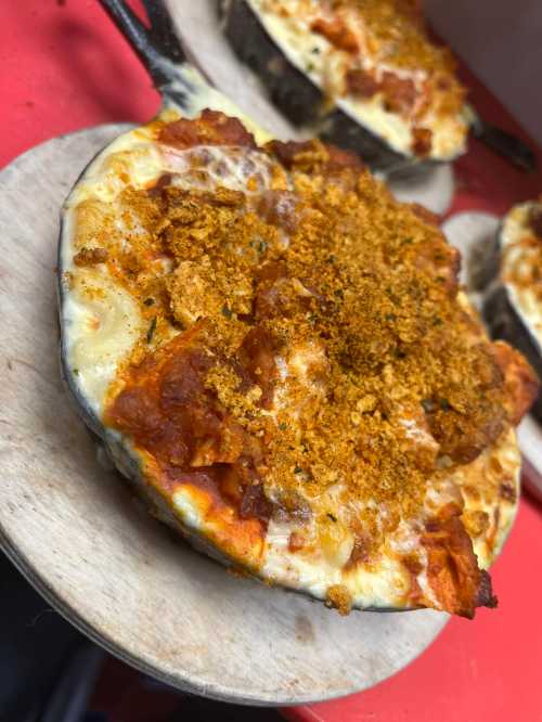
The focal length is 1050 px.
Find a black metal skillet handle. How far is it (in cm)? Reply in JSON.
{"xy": [502, 143], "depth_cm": 59.7}
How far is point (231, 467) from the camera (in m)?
0.340
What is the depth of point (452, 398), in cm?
38.8
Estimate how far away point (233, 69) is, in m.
0.503
